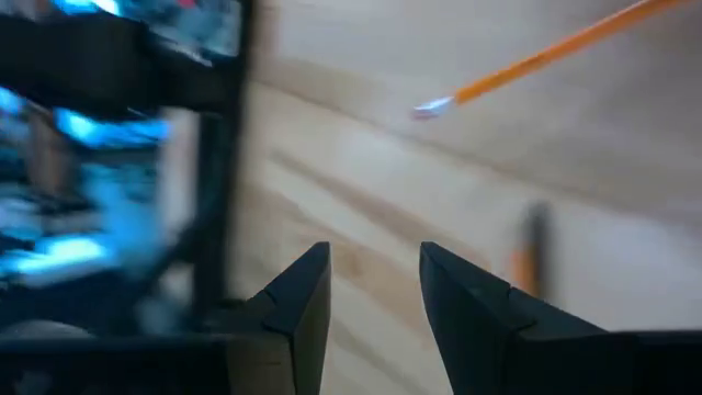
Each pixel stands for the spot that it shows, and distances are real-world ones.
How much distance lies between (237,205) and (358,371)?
0.231m

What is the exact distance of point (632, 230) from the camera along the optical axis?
0.187 metres

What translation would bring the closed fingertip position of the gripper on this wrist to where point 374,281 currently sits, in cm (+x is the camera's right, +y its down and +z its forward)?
(1.2, 5.4, 19.9)

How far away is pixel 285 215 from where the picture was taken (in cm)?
37.5

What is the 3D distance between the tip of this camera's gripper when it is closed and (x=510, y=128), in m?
0.155

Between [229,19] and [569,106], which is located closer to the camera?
[569,106]

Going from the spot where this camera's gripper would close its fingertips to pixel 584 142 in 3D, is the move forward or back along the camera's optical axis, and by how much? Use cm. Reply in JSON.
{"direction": "forward", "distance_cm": 8.7}

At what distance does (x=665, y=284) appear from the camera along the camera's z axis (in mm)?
182

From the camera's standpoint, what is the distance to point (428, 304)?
100mm

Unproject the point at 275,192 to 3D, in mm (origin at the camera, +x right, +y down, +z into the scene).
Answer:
(-77, -4, 379)

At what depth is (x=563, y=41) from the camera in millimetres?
196

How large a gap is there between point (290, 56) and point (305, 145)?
85 mm

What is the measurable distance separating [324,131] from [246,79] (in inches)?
5.04

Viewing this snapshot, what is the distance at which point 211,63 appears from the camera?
1.197ft

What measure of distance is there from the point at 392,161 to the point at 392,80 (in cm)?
6.1

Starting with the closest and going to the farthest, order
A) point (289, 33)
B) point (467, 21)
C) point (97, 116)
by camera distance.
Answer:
point (467, 21), point (97, 116), point (289, 33)

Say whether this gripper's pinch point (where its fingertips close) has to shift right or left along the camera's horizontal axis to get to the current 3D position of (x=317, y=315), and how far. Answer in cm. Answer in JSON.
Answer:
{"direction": "left", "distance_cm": 1.7}

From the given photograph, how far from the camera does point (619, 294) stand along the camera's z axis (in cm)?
19.5

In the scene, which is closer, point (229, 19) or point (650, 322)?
point (650, 322)

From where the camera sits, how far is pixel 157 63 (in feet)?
1.039

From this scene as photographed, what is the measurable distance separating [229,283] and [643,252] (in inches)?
16.60

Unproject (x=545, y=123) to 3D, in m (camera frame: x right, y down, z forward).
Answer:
(0.115, -0.043, 0.207)

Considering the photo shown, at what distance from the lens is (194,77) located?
34.0 centimetres

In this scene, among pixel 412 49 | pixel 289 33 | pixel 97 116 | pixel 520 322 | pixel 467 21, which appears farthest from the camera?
pixel 289 33

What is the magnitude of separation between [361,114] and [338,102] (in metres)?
0.027

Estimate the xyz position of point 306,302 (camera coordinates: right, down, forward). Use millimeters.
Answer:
(-8, 20, 68)

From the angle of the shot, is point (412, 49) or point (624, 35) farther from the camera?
point (412, 49)
